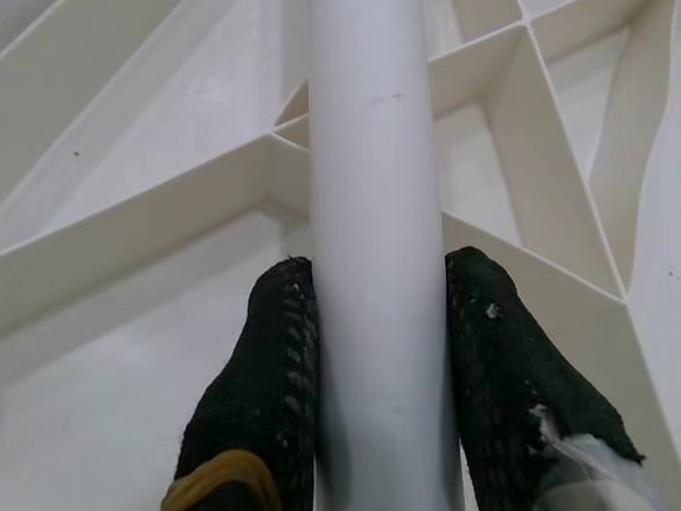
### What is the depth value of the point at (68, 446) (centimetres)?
13.1 cm

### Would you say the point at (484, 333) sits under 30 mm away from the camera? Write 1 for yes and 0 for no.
0

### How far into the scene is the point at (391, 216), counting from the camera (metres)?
0.089 m

